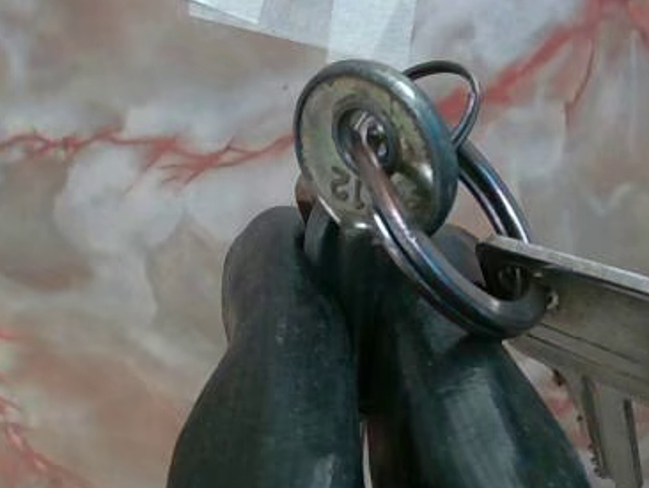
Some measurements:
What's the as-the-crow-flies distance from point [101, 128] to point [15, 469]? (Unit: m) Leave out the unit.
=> 0.201
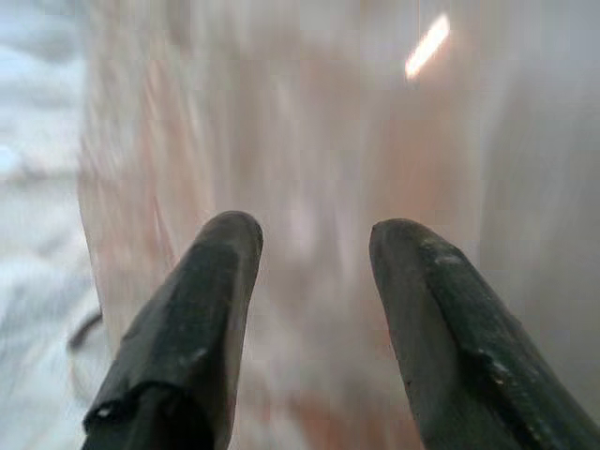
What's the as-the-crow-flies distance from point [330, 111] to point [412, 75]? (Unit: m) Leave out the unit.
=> 0.037
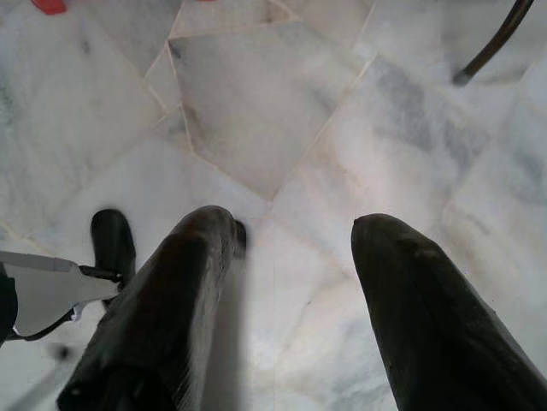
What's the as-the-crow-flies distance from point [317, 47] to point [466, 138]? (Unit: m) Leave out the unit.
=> 0.322
